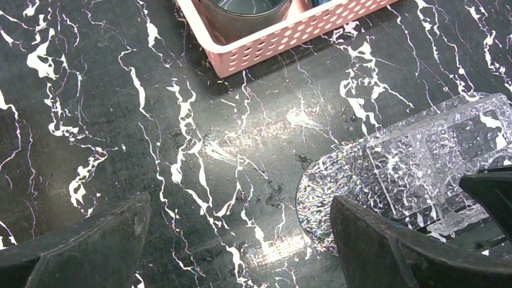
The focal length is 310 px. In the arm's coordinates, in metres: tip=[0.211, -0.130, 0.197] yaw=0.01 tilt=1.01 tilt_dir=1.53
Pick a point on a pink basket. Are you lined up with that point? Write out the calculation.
Pink basket: pixel (308, 22)
Spot straight below the gripper: (228, 203)
Error right in the image: about 0.074 m
Error up in the image: about 0.174 m
Image right, in the arm's axes = (cos(yaw), sin(yaw)) = (cos(0.01), sin(0.01)) = (1.000, 0.010)
Image up, in the arm's axes = (-sin(yaw), cos(yaw)) = (-0.010, 1.000)
Move = error right * image right + error up * image up = 0.074 * (1.000, 0.010) + 0.174 * (-0.010, 1.000) = (0.072, 0.175) m
Target = tip + move = (0.211, -0.130) + (0.072, 0.175) = (0.283, 0.045) m
Distance to move = sqrt(0.072^2 + 0.175^2) = 0.189 m
Lined up (within 0.02 m)? 0.189 >= 0.02, so no
